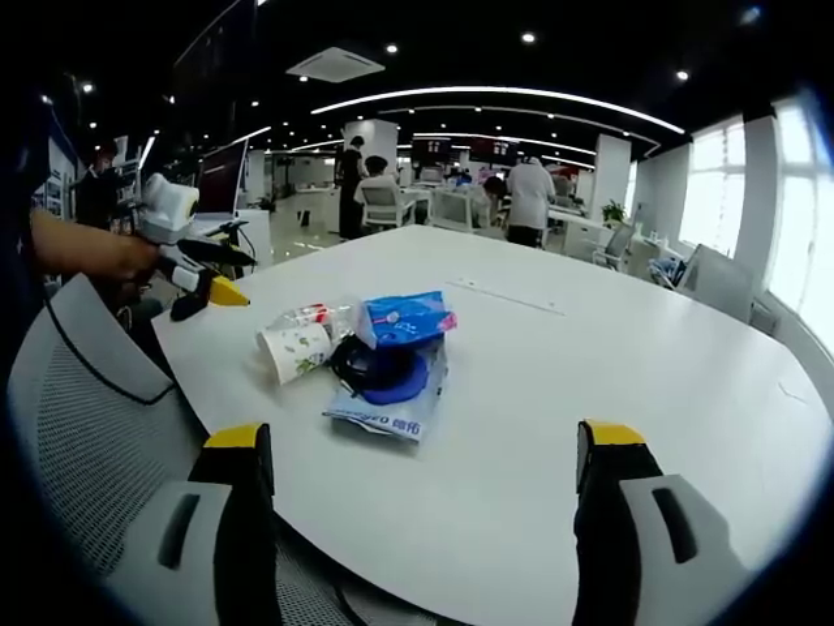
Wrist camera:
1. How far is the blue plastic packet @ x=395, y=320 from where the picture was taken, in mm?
355mm
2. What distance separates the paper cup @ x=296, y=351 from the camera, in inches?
11.5in
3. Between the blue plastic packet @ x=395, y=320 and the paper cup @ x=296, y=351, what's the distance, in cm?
13.2cm
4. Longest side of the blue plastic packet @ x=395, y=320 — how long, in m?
0.134m
